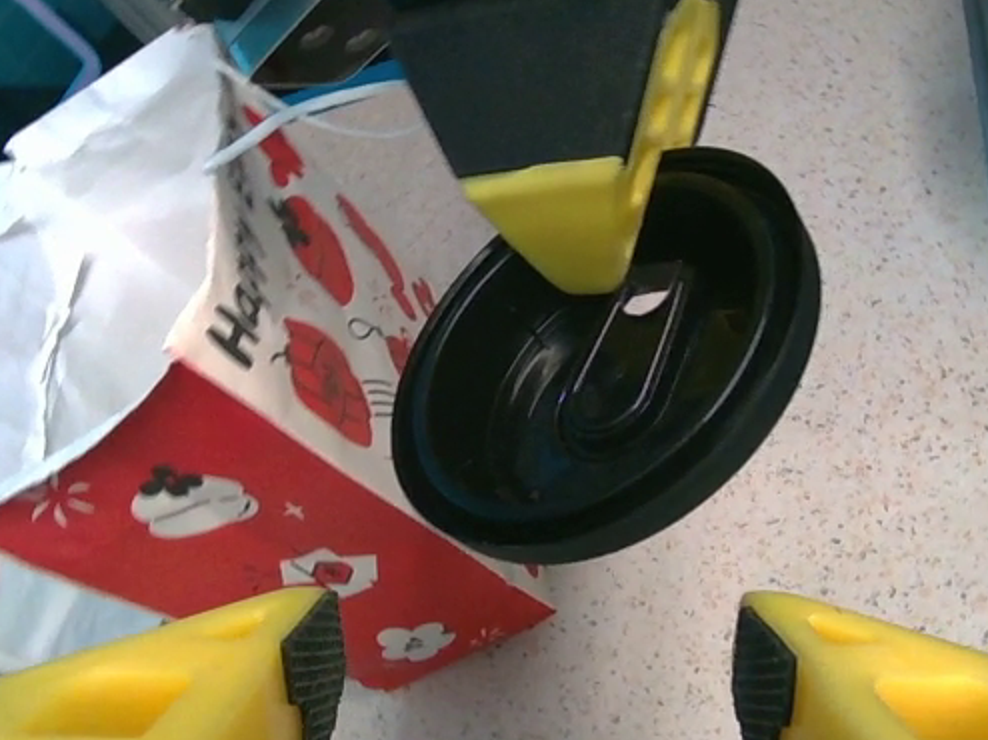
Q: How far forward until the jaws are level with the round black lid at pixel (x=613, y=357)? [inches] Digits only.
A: 2.9
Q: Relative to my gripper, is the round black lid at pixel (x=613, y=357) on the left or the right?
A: right
